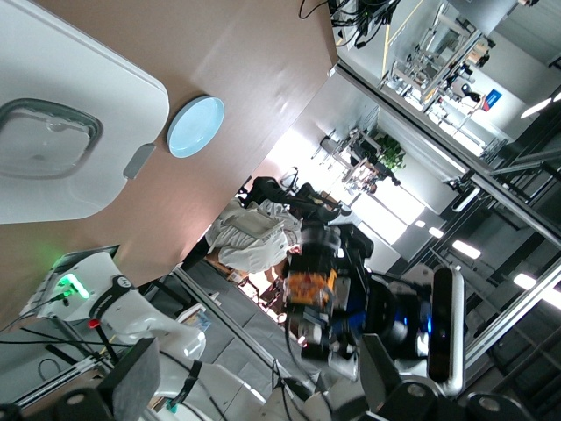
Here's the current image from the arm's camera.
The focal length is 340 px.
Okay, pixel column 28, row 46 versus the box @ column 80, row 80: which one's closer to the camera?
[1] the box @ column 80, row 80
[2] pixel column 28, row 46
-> 2
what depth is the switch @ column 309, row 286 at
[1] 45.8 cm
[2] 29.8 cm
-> 2
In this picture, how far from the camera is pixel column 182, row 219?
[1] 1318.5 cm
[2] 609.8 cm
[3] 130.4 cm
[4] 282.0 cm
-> 3
